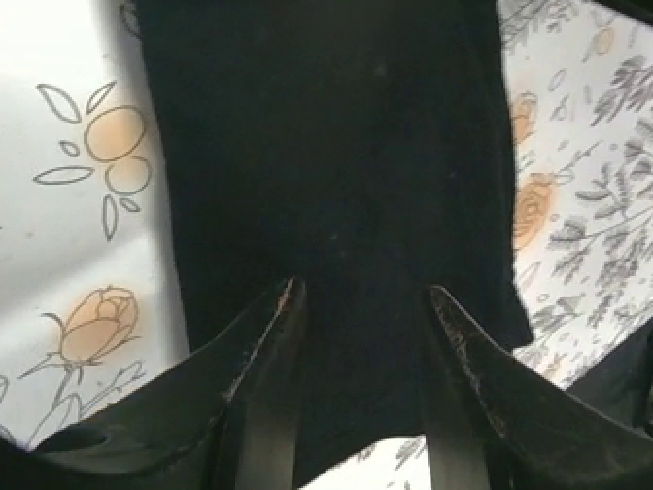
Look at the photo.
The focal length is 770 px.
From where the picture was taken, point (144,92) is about 15 centimeters away.
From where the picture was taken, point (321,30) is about 17 centimeters away.
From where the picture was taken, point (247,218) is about 18 centimeters away.
